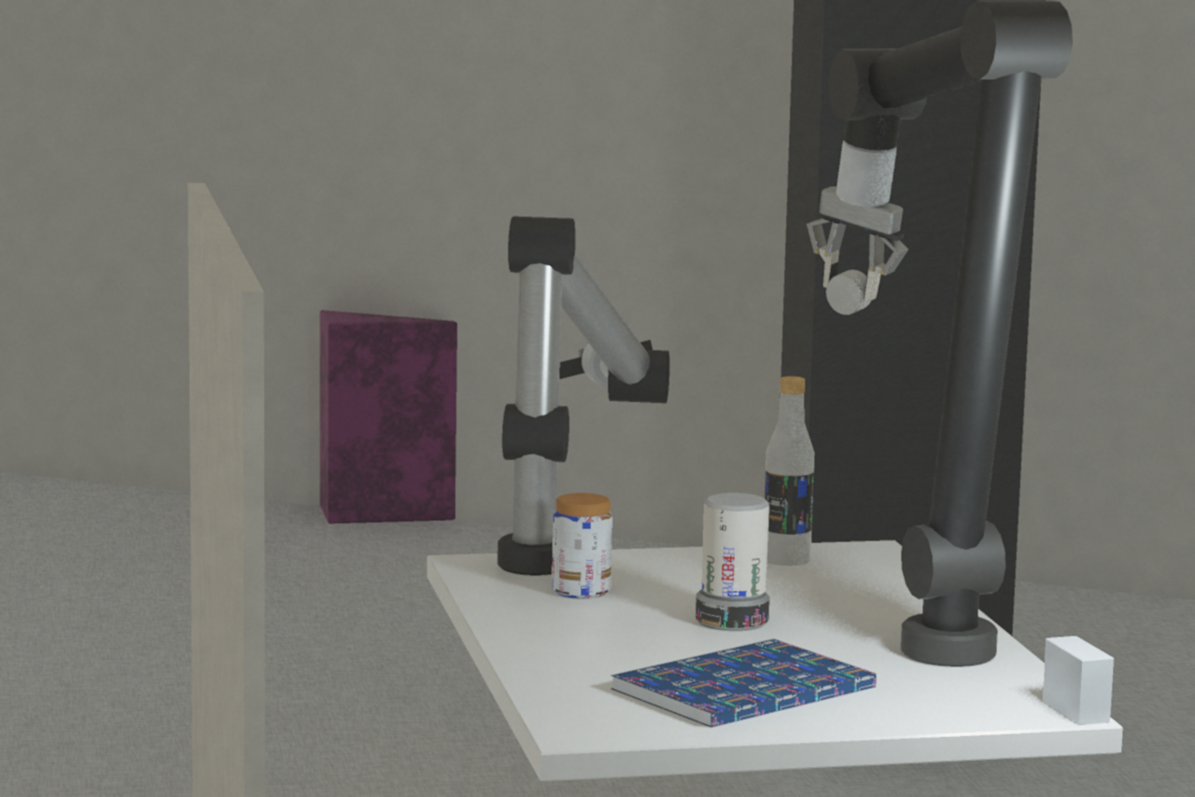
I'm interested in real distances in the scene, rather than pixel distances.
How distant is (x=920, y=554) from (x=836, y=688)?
0.682 feet

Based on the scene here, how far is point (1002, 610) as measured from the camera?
15.493 feet

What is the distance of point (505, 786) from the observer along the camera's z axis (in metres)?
4.54

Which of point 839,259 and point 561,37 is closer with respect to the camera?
point 839,259

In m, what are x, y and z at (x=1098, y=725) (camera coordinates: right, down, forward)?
(0.516, 0.337, 2.935)

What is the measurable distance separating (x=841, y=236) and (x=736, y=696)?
0.67 m

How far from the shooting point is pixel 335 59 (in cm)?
614.0

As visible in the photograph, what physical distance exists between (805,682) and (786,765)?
159 millimetres

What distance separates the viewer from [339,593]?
222.33 inches

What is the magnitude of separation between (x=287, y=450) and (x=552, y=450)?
297.8 cm

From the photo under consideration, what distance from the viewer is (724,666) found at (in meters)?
3.06

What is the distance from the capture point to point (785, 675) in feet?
9.95

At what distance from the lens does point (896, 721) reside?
9.622 feet

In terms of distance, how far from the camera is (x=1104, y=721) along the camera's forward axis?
9.651 feet

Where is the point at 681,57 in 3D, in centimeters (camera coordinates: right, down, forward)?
(17.3, -70.5, 588.0)

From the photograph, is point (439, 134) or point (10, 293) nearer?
point (439, 134)

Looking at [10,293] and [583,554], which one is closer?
[583,554]
